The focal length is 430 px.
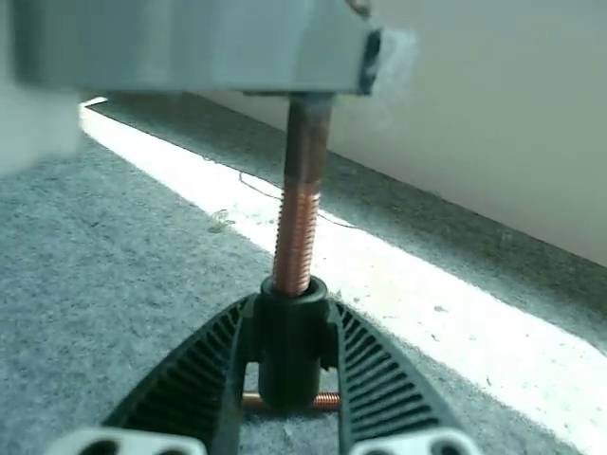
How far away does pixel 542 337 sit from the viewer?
0.310 meters

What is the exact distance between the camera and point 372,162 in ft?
1.688

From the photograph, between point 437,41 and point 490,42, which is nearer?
point 490,42

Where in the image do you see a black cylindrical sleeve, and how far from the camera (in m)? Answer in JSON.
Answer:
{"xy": [289, 346], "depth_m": 0.115}

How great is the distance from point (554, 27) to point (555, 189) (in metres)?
0.143

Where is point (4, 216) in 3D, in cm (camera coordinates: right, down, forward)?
(-24.4, -0.9, 33.6)

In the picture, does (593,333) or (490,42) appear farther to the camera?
(490,42)

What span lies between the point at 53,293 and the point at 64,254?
4.2 centimetres

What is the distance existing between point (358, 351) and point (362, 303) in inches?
8.44

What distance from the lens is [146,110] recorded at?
566 mm

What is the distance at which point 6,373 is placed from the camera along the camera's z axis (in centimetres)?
22.5

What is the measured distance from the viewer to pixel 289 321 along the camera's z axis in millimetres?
113

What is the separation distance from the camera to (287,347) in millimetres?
116

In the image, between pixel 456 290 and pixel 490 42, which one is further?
pixel 490 42

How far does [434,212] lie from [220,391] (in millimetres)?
389

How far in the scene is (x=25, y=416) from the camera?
208 mm

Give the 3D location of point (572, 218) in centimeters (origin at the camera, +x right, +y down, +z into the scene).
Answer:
(24.5, -0.9, 40.7)

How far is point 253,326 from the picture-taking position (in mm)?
116
